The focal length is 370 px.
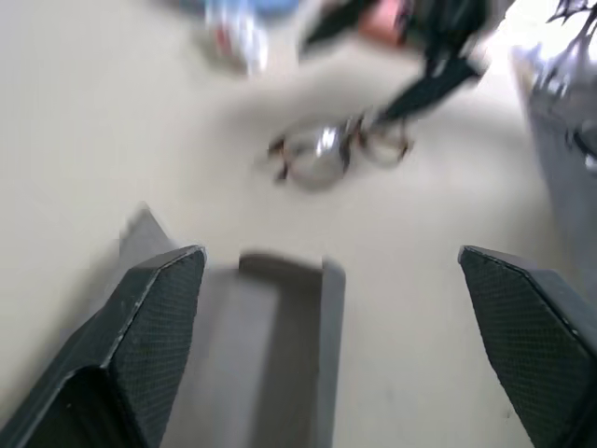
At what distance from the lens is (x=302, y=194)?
0.829 ft

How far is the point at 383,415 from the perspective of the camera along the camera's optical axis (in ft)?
0.555

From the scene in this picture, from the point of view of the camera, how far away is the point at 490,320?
8.8 cm

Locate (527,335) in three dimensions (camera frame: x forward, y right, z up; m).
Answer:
(0.072, 0.045, -0.022)

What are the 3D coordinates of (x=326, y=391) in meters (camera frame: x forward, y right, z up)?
(0.144, 0.011, -0.065)

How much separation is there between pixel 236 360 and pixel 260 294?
3.7cm

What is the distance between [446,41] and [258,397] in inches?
9.62

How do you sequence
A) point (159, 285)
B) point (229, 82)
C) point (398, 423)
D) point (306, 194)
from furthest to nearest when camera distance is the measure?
point (229, 82)
point (306, 194)
point (398, 423)
point (159, 285)

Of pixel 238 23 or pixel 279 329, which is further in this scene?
pixel 238 23

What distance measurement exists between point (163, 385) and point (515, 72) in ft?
1.684

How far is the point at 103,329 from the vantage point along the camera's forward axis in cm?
6.1

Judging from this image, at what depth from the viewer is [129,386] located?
0.060m

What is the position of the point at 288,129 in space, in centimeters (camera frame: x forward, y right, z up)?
(29.6, -0.8, 7.6)

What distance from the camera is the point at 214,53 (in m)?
0.353

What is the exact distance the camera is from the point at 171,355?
0.078 metres

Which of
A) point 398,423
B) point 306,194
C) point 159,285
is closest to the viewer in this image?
point 159,285

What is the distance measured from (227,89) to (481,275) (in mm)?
284

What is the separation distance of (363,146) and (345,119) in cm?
3.4

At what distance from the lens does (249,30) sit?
0.331 meters

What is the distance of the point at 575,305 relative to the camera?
65mm

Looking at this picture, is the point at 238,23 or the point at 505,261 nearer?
the point at 505,261

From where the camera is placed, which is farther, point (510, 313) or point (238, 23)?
point (238, 23)

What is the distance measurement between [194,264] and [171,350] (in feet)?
0.079
